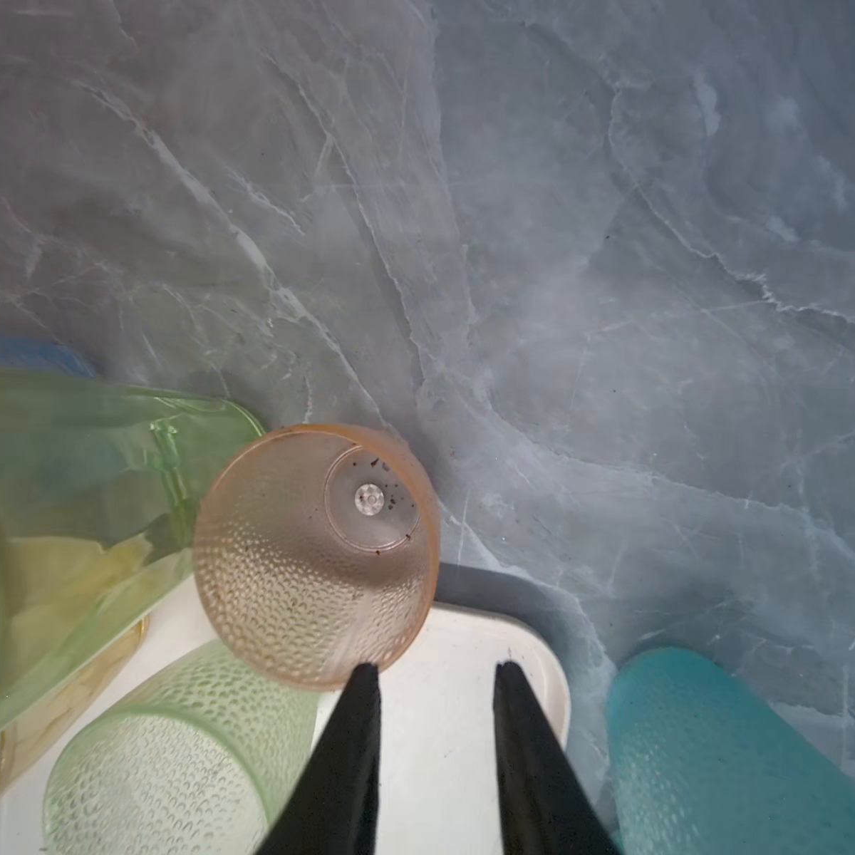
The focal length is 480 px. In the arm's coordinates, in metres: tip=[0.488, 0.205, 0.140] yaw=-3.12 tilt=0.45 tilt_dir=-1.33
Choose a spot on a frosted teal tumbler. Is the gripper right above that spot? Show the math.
Frosted teal tumbler: at (724, 785)
Spot straight below the gripper: (467, 524)
Error right in the picture ~ 0.077 m
Error up in the picture ~ -0.050 m
Picture right, in the arm's axes = (cos(yaw), sin(yaw)) = (cos(-3.12), sin(-3.12)) = (-1.000, -0.022)
Picture up, in the arm's axes = (-sin(yaw), cos(yaw)) = (0.022, -1.000)
Move = error right * picture right + error up * picture up = 0.077 * (-1.000, -0.022) + (-0.050) * (0.022, -1.000) = (-0.078, 0.048) m
New position = tip + move = (0.488, 0.205) + (-0.078, 0.048) = (0.410, 0.253) m
Length of the move = sqrt((-0.078)**2 + 0.048**2) = 0.092 m
Lined up (within 0.02 m)? 0.092 >= 0.02, so no
